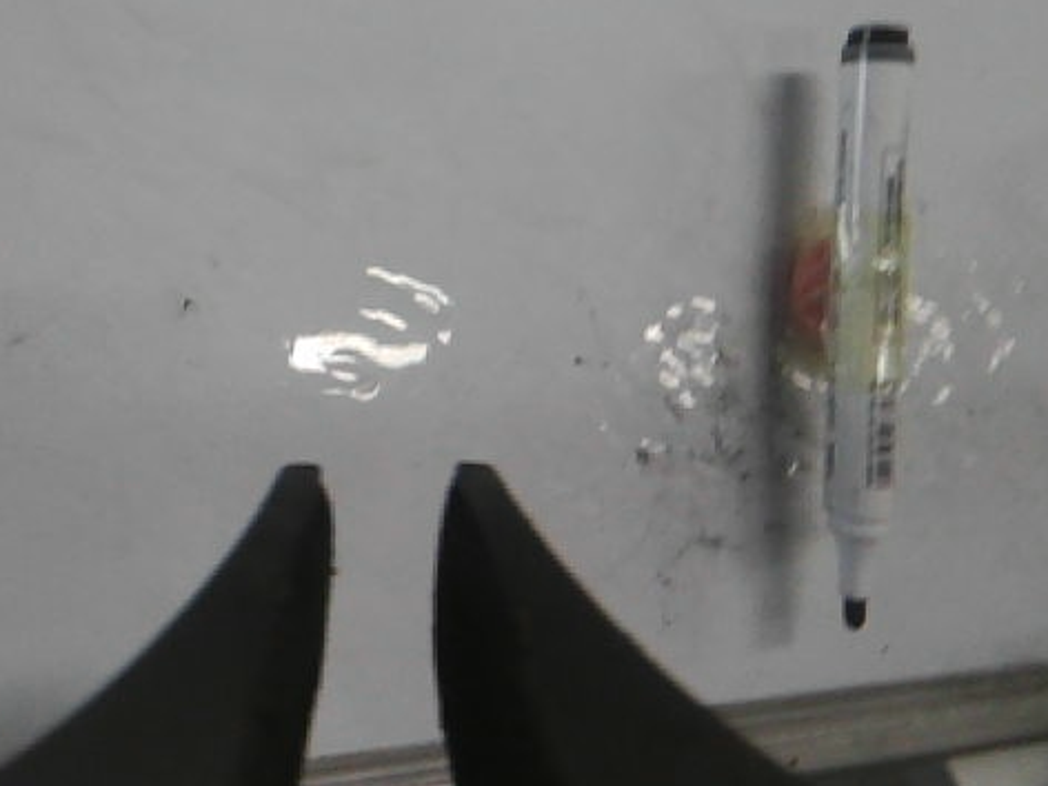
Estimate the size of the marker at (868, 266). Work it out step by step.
Actual size ≈ 14.2 cm
Edge pixels: (853, 629), (879, 26)
Size in the image = √((879 − 853)² + (629 − 26)²) = 604 px
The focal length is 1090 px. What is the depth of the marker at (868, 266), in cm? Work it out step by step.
Distance from the camera = focal length × actual size / size in the image = 1090 × 14.2 / 604 = 25.6 cm
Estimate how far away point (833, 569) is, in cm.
27.0
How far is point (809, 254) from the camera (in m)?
0.264
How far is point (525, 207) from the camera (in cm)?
23.8
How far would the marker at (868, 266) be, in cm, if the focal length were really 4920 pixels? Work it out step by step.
Distance from the camera = focal length × actual size / size in the image = 4920 × 14.2 / 604 = 115.7 cm
